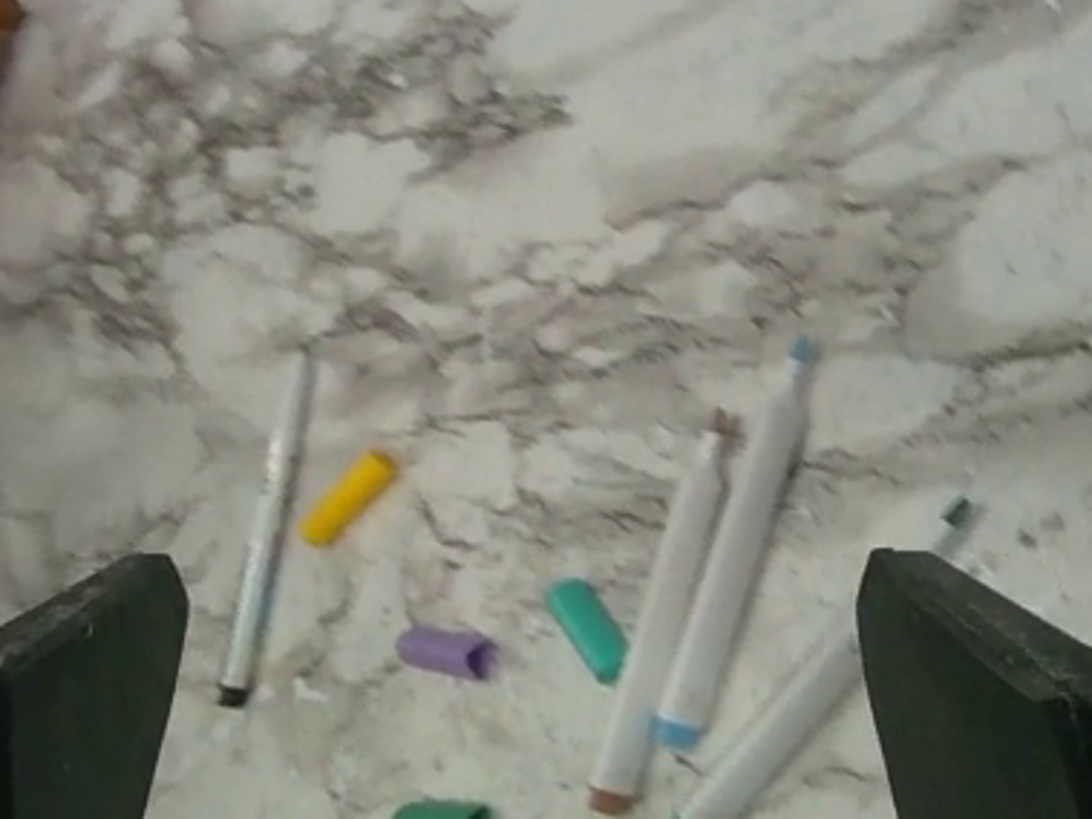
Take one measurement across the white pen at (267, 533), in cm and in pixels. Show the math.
Physical size ≈ 12.7 cm
Edges: (231, 703), (305, 354)
Size in pixels = √((305 - 231)² + (703 - 354)²) = 357 px
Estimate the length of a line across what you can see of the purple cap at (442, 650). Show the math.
Physical size ≈ 3.0 cm
Edges: (398, 641), (491, 660)
Size in pixels = √((491 - 398)² + (660 - 641)²) = 95 px
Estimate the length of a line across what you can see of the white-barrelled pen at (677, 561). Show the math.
Physical size ≈ 11.1 cm
Edges: (608, 811), (719, 411)
Size in pixels = √((719 - 608)² + (811 - 411)²) = 415 px
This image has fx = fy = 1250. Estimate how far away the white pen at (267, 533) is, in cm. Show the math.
Distance from the camera = focal length · physical size / size in pixels = 1250 · 12.7 / 357 = 44.5 cm
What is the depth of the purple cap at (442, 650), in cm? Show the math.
Distance from the camera = focal length · physical size / size in pixels = 1250 · 3.0 / 95 = 39.5 cm
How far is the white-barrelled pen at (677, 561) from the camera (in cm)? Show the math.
Distance from the camera = focal length · physical size / size in pixels = 1250 · 11.1 / 415 = 33.4 cm
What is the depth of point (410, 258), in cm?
43.7
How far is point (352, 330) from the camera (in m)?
0.446
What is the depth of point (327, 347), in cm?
45.2
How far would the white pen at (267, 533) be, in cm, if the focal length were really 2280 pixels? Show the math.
Distance from the camera = focal length · physical size / size in pixels = 2280 · 12.7 / 357 = 81.1 cm
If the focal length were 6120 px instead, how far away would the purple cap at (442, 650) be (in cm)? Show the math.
Distance from the camera = focal length · physical size / size in pixels = 6120 · 3.0 / 95 = 193.3 cm
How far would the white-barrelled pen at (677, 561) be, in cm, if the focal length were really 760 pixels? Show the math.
Distance from the camera = focal length · physical size / size in pixels = 760 · 11.1 / 415 = 20.3 cm
